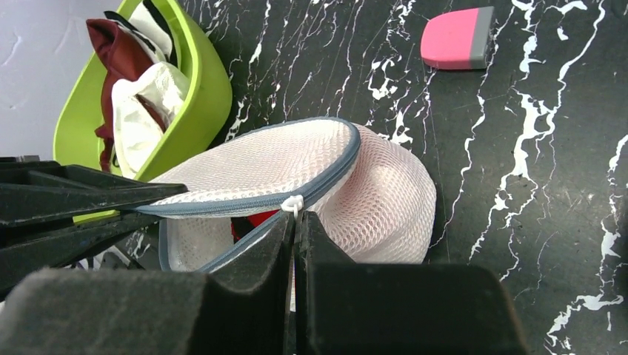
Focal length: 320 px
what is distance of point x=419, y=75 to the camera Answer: Roughly 29 centimetres.
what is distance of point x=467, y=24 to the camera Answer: Roughly 25 centimetres.
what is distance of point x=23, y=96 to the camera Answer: Roughly 57 centimetres.
